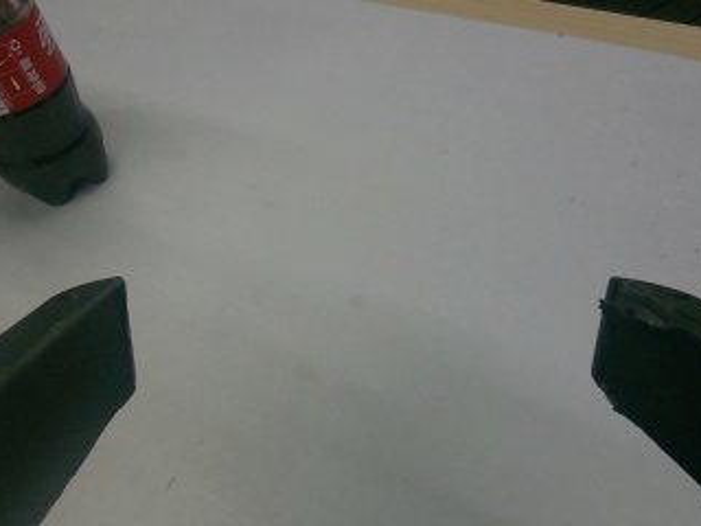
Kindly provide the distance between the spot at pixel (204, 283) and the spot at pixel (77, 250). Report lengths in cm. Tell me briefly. About 7.5 centimeters, straight-line.
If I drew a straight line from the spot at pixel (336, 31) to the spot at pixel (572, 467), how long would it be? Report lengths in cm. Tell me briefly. They're about 32.5 centimeters apart.
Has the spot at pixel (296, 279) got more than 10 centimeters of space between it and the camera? yes
